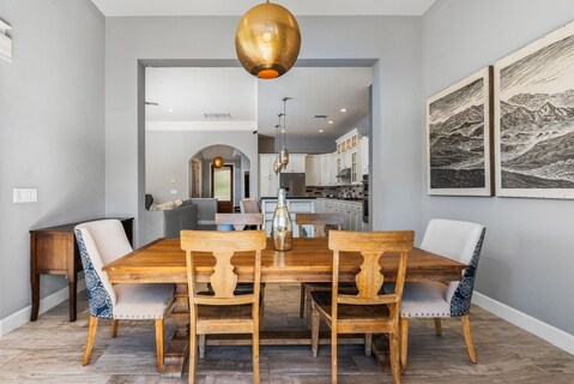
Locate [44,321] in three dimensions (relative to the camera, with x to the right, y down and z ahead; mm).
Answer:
(-1926, 1023, 2616)

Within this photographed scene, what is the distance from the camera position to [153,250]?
2.13 m

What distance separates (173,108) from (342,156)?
451 cm

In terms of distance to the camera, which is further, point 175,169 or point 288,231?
point 175,169

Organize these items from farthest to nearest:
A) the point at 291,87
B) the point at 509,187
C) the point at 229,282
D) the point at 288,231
the point at 291,87
the point at 509,187
the point at 288,231
the point at 229,282

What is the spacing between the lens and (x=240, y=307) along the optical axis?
1902mm

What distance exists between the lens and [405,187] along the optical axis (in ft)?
13.4

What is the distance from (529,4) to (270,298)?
311 centimetres

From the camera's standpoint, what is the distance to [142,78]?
408 centimetres

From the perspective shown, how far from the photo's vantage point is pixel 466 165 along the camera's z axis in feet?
10.7

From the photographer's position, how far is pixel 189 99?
7098 mm

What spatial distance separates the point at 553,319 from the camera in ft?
8.14

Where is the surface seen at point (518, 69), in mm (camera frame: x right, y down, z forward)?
(1655, -884, 2698)

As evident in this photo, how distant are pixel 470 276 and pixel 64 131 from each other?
3431mm

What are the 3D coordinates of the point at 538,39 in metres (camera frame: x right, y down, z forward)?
(1.70, -1.04, 2.57)

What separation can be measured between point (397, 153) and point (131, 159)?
9.95ft

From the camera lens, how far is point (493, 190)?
297 cm

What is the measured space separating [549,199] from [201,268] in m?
2.30

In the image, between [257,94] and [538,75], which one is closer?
[538,75]

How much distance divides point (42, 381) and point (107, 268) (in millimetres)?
808

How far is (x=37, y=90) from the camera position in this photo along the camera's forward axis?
2.74 meters

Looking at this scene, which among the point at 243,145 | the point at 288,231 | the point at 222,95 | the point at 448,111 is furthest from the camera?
the point at 243,145

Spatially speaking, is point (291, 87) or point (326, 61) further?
point (291, 87)
